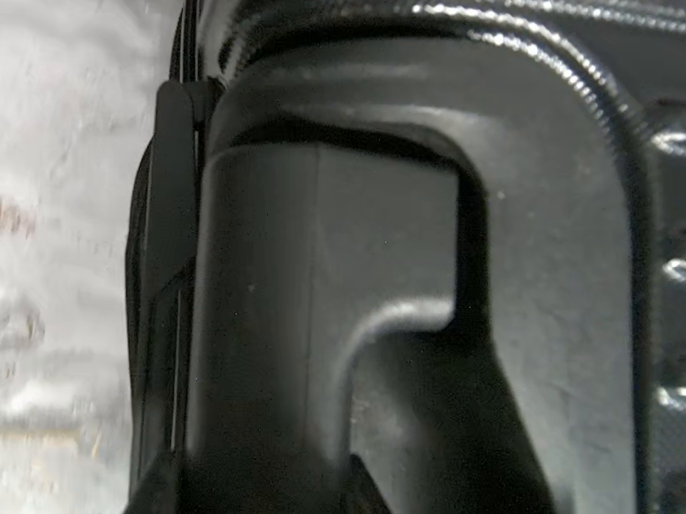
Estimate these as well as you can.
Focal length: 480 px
How far is the surface at (102, 231) away from the surface at (492, 54)? I need it in centimeters. Reply in plain English. The direct distance between the surface at (102, 231) and the surface at (492, 54) works out to 25.0 cm.
How far does the camera sit from the surface at (27, 230)? I need it in centimeters. Reply in plain English. From where the picture was taken, the surface at (27, 230) is about 25.2 cm away.
Which is farther away in this picture, the surface at (631, 309) or the surface at (102, 231)? Reply in plain English. Comparing the surface at (102, 231) and the surface at (631, 309), the more distant object is the surface at (102, 231).
